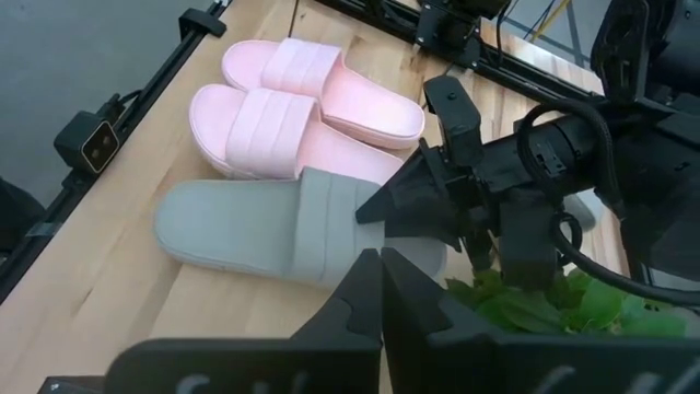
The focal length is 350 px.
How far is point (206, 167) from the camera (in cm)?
41.6
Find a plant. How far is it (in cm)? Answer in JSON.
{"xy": [584, 306], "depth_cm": 24.7}
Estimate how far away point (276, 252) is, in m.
0.316
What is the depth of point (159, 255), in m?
0.357
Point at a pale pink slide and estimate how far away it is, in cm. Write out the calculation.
Location: (295, 66)
Edges: (234, 45), (423, 126)
Size in the image = sqrt((423 - 234)^2 + (126 - 45)^2) = 206 px
Physical size ≈ 24.8 cm
Distance from the camera = focal length * physical size / size in the image = 350 * 24.8 / 206 = 42.1 cm
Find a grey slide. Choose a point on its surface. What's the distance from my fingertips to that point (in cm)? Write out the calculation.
Where the fingertips would meet: pixel (381, 260), depth ≈ 10.9 cm
Grey slide: pixel (276, 229), depth ≈ 32.7 cm
Ahead = object depth - fingertip depth = 32.7 - 10.9 = 21.8 cm
Right of the fingertips ≈ -7.6 cm
Down from the fingertips ≈ 0.8 cm
Total distance = sqrt(ahead^2 + right^2 + down^2) = sqrt(21.8^2 + (-7.6)^2 + 0.8^2) = 23.1 cm
